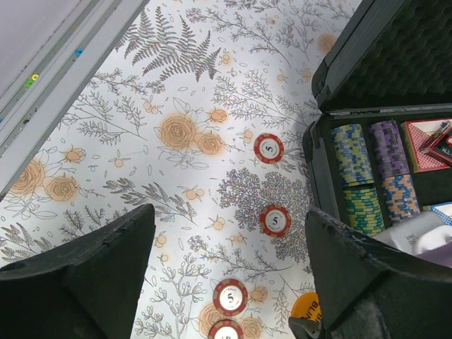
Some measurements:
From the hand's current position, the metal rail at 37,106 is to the left.
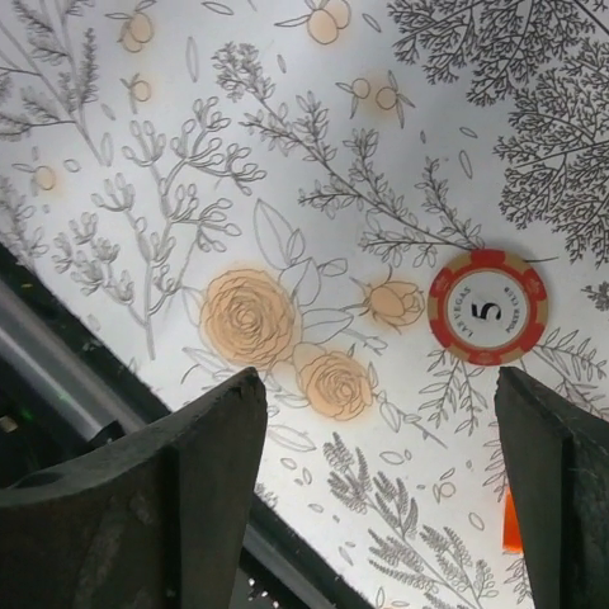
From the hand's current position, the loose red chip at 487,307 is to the right.
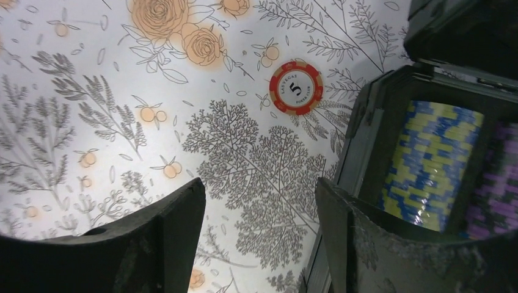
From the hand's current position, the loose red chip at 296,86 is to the right.
